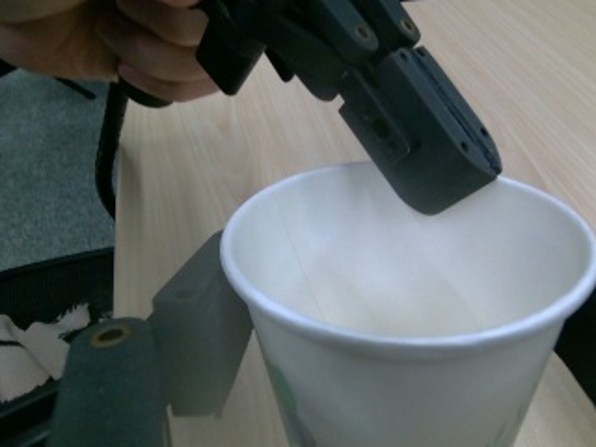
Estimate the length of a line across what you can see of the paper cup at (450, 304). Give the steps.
Actual size: about 5.2 cm
Edge pixels: (246, 304), (582, 304)
Size in the image = 582 - 246 = 336 px
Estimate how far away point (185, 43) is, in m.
0.138
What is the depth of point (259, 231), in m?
0.084
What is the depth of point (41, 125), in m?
1.525
